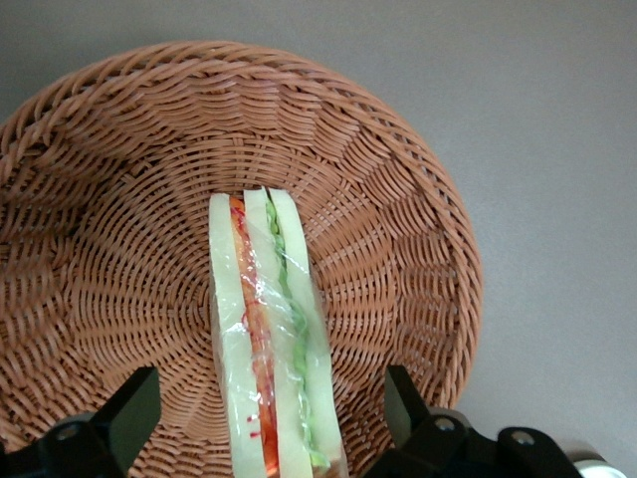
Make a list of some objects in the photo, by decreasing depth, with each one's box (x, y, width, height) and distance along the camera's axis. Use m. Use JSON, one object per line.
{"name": "brown wicker basket", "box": [0, 42, 482, 435], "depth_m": 0.230}
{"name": "wrapped sandwich", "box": [209, 188, 138, 290], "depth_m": 0.167}

